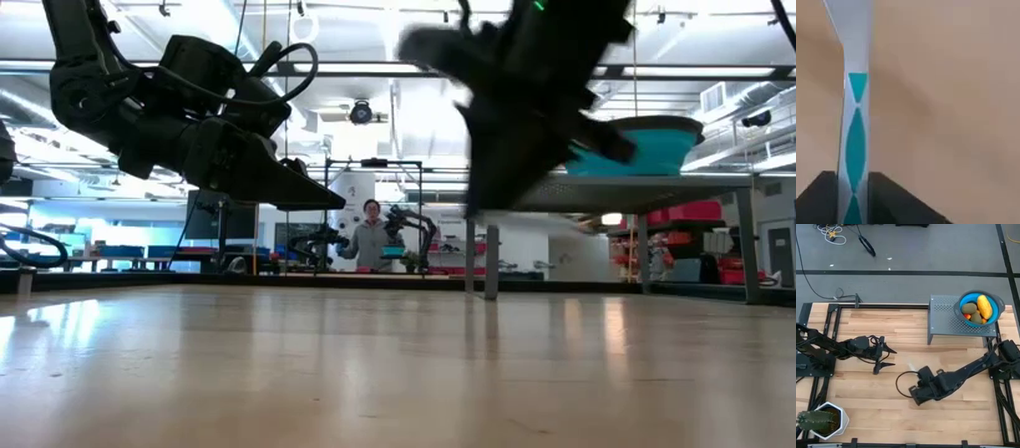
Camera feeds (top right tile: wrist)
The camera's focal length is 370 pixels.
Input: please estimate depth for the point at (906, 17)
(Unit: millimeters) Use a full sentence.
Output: From the lens, the point at (906, 17) is about 190 millimeters away.
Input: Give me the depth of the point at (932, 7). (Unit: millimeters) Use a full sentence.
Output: Measured from the camera, the point at (932, 7) is 193 millimeters away.
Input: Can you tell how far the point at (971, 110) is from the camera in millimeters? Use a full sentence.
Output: The distance from the camera to the point at (971, 110) comes out to 183 millimeters.
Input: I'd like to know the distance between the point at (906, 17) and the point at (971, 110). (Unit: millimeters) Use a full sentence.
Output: Measured point to point, the point at (906, 17) and the point at (971, 110) are 56 millimeters apart.
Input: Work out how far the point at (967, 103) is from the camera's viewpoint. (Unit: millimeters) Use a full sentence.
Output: From the viewpoint of this photo, the point at (967, 103) is 184 millimeters away.
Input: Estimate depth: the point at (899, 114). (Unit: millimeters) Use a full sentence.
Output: The distance from the camera to the point at (899, 114) is 179 millimeters.
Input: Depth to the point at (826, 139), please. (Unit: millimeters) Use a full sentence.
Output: The scene depth at the point at (826, 139) is 173 millimeters.
